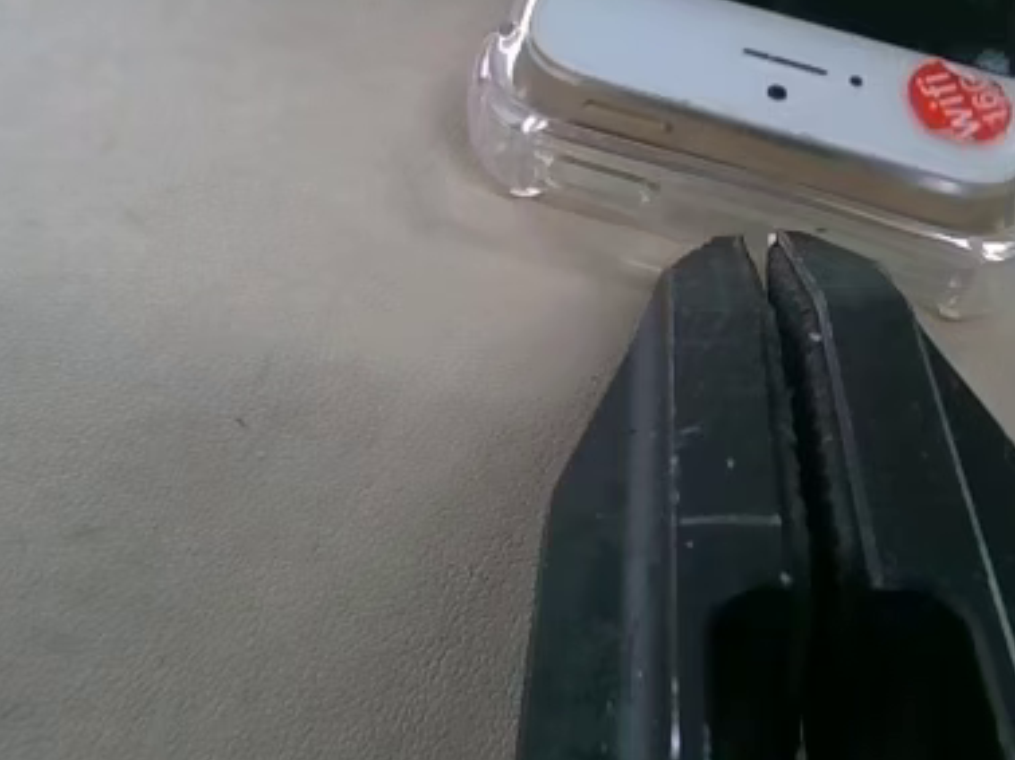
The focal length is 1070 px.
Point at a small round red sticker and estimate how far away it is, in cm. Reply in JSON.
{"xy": [962, 106], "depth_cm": 11.3}
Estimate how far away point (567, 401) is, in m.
0.098
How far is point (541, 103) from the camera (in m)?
0.110
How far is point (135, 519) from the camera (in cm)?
8.7
